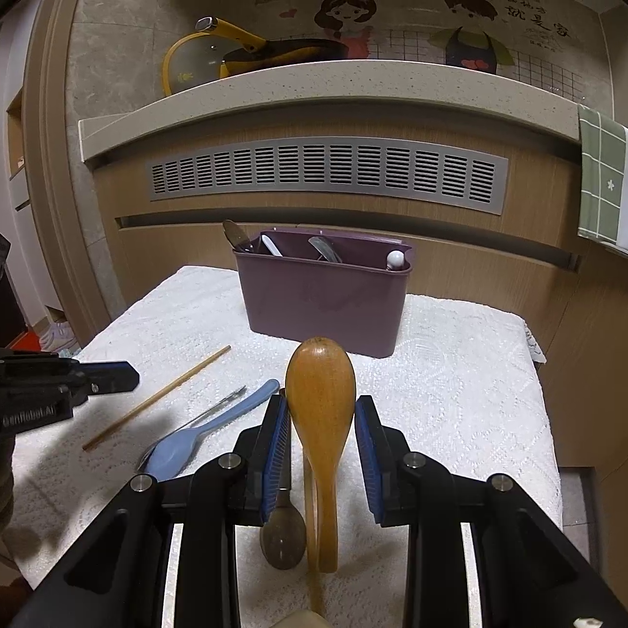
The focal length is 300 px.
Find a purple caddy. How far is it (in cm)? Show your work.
Pixel: (322, 305)
Edge pixels: (237, 268), (404, 303)
Size in pixels = sqrt((404 - 237)^2 + (303 - 268)^2) = 171 px
Actual size: about 18.0 cm
Distance from the camera = focal length * actual size / size in pixels = 300 * 18.0 / 171 = 31.6 cm
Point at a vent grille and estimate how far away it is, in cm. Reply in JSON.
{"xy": [327, 172], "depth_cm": 36.7}
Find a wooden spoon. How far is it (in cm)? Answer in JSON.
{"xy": [320, 382], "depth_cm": 11.8}
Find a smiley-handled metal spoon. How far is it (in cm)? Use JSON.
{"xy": [211, 411], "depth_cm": 26.3}
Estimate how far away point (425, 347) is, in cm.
33.2
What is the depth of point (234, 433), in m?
0.245
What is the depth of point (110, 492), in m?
0.178
